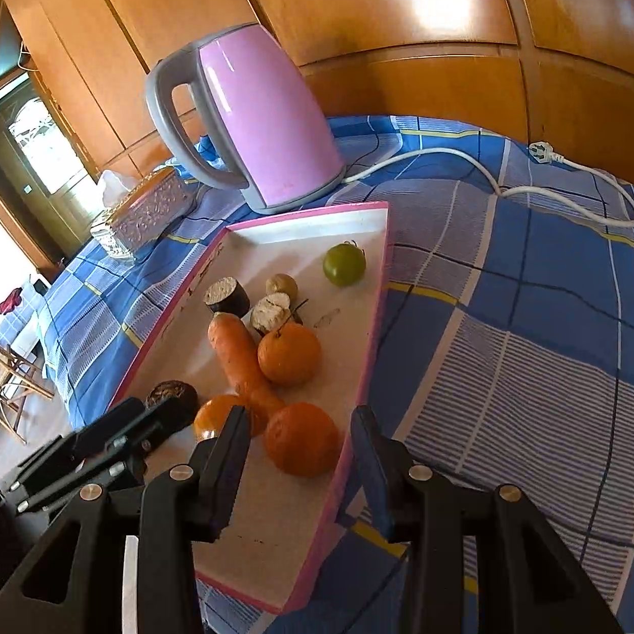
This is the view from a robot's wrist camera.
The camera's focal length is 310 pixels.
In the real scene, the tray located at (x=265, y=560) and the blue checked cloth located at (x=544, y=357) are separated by 0.205 m, point to point.
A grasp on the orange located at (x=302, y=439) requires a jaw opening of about 0.038 m.
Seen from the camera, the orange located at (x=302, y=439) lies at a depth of 0.143 m.
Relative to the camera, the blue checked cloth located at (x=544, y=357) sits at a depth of 0.153 m.
